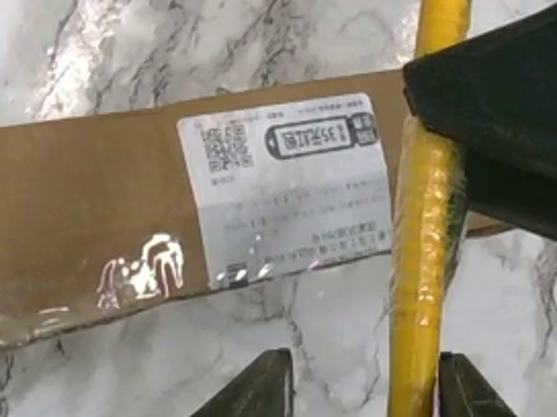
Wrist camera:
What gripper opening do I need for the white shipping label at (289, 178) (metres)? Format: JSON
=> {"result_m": 0.073}
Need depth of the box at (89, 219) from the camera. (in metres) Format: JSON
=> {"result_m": 0.270}
